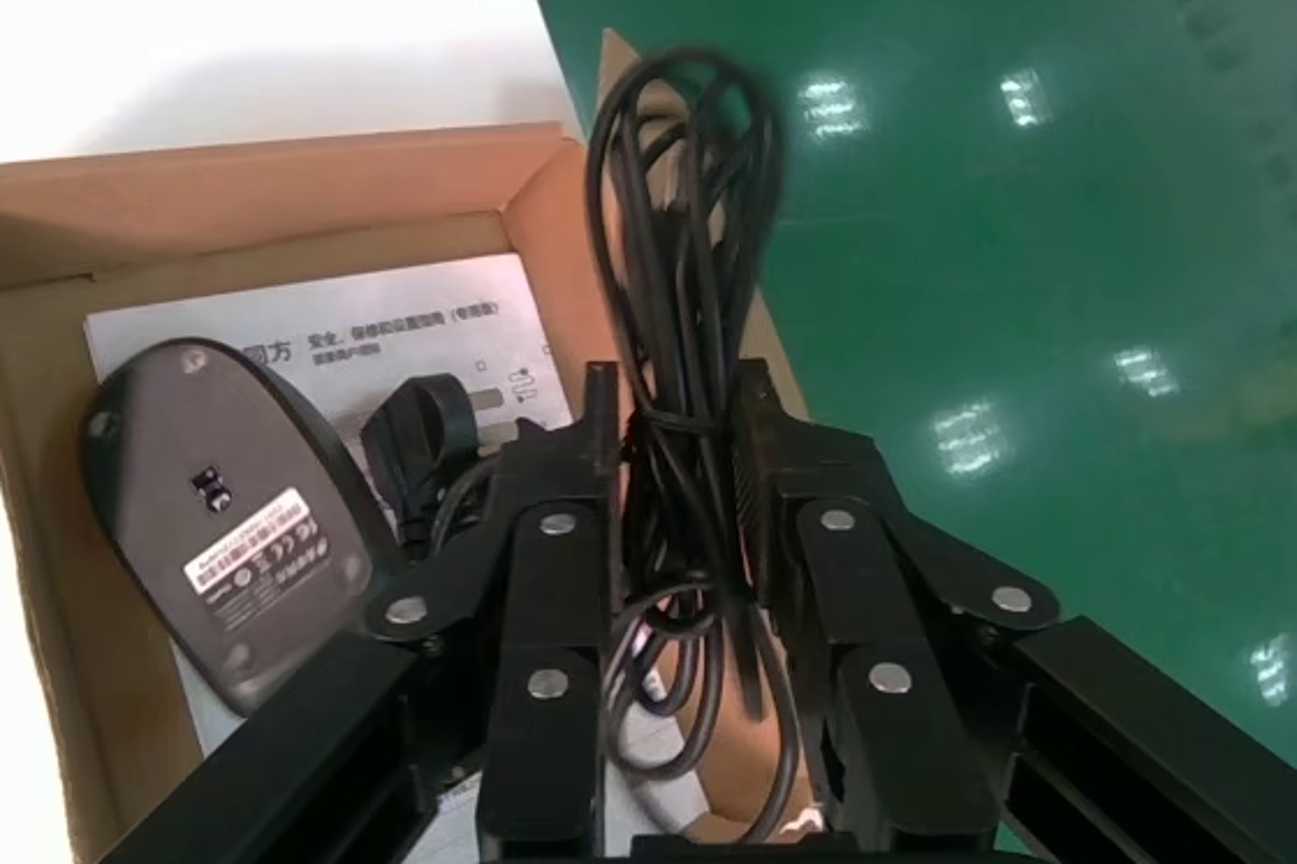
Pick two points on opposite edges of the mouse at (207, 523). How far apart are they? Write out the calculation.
Real size ~ 6.0 cm
Edges: (136, 574), (332, 435)
Size in pixels = sqrt((332 - 136)**2 + (574 - 435)**2) = 240 px
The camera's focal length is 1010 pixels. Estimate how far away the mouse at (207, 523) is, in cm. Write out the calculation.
Distance from the camera = focal length * real size / size in pixels = 1010 * 6.0 / 240 = 25.2 cm
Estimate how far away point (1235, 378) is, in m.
2.075
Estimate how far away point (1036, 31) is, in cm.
219.3
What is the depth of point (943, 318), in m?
1.712
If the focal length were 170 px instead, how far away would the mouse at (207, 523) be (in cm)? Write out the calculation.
Distance from the camera = focal length * real size / size in pixels = 170 * 6.0 / 240 = 4.2 cm
